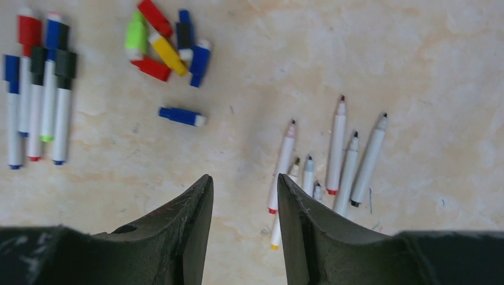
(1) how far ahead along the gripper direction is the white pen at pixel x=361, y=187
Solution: Roughly 1.4 in.
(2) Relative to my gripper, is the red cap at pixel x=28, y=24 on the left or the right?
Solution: Left.
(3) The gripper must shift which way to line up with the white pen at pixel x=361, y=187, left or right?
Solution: Right.
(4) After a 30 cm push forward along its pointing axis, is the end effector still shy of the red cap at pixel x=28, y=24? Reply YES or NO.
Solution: NO.
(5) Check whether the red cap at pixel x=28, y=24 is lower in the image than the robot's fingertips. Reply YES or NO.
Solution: NO.
